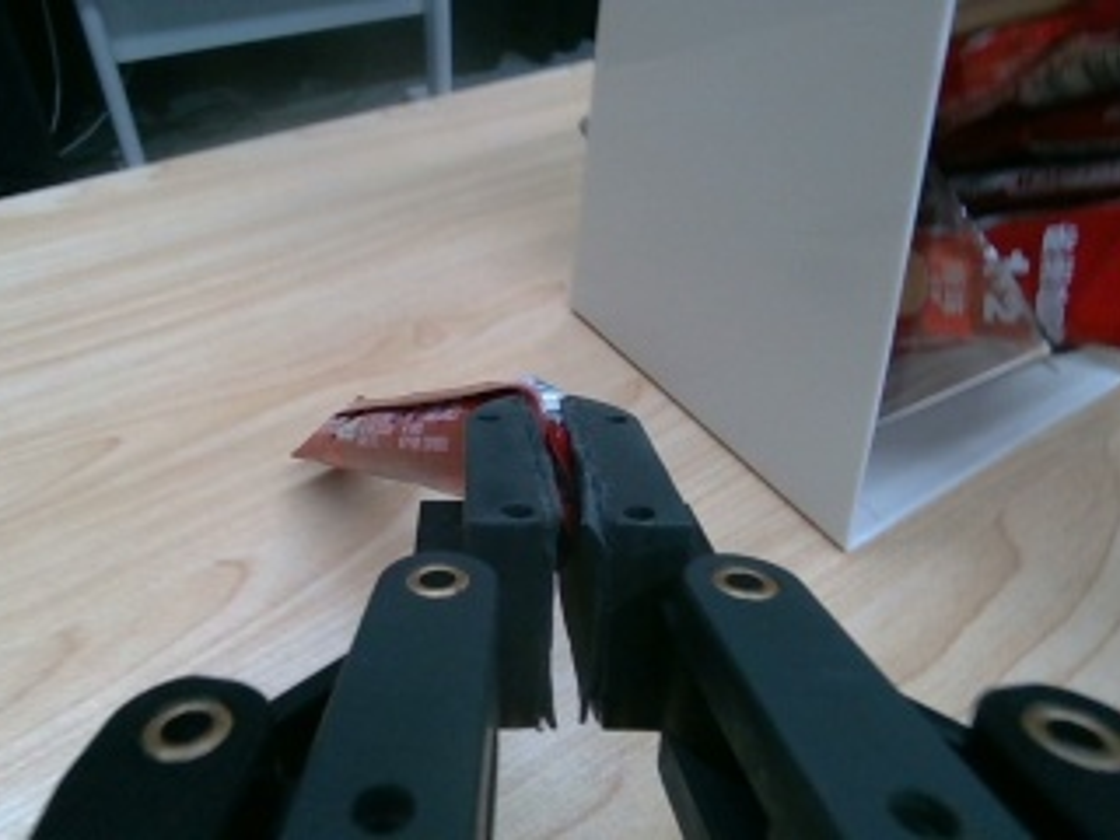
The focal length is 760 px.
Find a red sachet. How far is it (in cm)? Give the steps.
Position in the image: (1104, 253)
Endpoints: (1092, 208), (1115, 343)
Span in the image = √((1115 − 1092)² + (343 − 208)²) = 137 px
Real span ≈ 2.5 cm
Distance from the camera = focal length × real span / span in the image = 760 × 2.5 / 137 = 13.9 cm
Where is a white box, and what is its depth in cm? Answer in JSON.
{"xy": [764, 96], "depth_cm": 17.0}
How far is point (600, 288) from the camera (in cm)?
25.5
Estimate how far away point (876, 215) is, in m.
0.16
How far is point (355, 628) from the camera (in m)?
0.18
